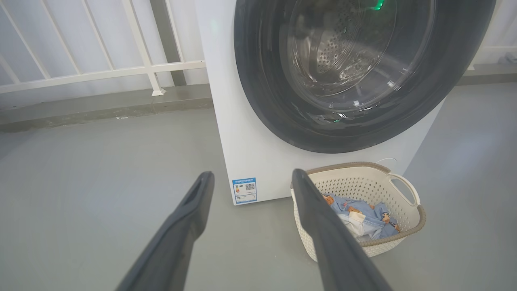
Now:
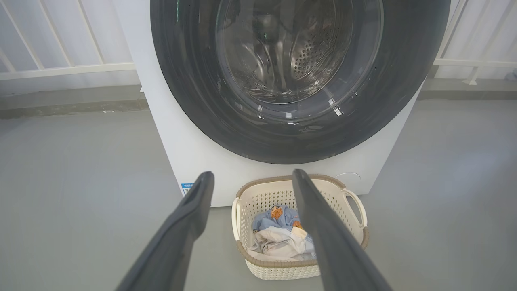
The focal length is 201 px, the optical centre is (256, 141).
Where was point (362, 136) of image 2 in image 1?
[410, 120]
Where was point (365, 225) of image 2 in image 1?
[418, 203]
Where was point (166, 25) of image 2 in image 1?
[250, 22]
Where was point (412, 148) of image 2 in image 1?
[427, 133]
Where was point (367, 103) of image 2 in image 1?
[417, 90]
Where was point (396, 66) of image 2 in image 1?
[443, 55]
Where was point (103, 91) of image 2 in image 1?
[113, 98]
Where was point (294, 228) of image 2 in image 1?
[351, 212]
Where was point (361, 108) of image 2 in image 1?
[410, 95]
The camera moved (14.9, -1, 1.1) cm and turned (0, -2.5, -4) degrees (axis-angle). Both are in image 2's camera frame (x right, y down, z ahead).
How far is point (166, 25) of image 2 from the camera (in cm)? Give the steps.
In image 1: (250, 22)
Lens distortion: small
With the camera's turn undone = (250, 22) rotated by (0, 2.5, 4) degrees = (267, 22)
Parallax in x = 267 − 166 = 101 px
Pixels from centre = 267 − 256 = 11 px
Depth = (focal length × move right − pixels from centre × move ahead) / parallax = (201 × 14.9 − 11 × 1.1) / 101 = (2994.9 − 12.1) / 101 = 2982.8 / 101 = 29.5 cm
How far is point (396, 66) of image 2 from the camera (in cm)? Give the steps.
In image 1: (443, 55)
Lens distortion: too large to triangulate
Estimated depth ≈ 35.3 cm
